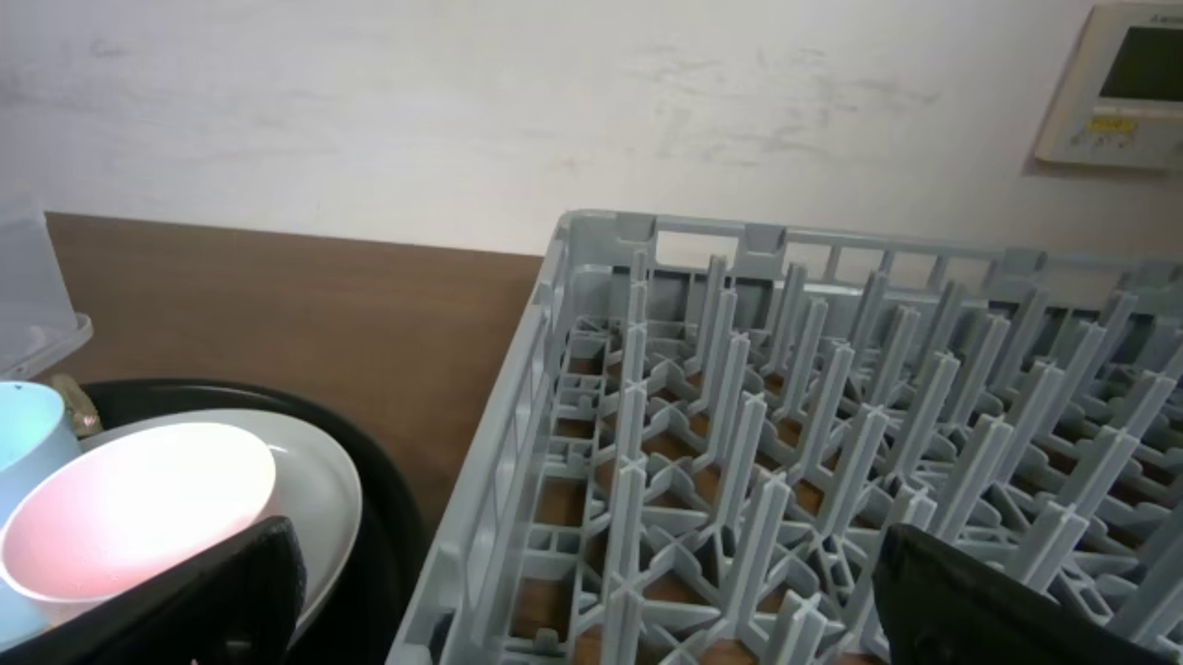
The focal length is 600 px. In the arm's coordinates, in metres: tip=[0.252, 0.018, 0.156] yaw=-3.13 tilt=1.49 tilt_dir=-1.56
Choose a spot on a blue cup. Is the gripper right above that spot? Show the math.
Blue cup: at (39, 442)
Going straight down, the gripper lands: below the picture
Offset right in the picture ~ -0.200 m
Offset up in the picture ~ 0.104 m
Picture right, in the arm's axes = (cos(yaw), sin(yaw)) = (cos(-3.13), sin(-3.13)) = (-1.000, -0.012)
Picture up, in the arm's axes = (-sin(yaw), cos(yaw)) = (0.012, -1.000)
Move = offset right * picture right + offset up * picture up = -0.200 * (-1.000, -0.012) + 0.104 * (0.012, -1.000) = (0.201, -0.102) m
Goal = tip + move = (0.252, 0.018) + (0.201, -0.102) = (0.453, -0.084) m
Distance to move = sqrt(0.201**2 + (-0.102)**2) = 0.225 m
Lined up (within 0.02 m)? 0.225 >= 0.02, so no
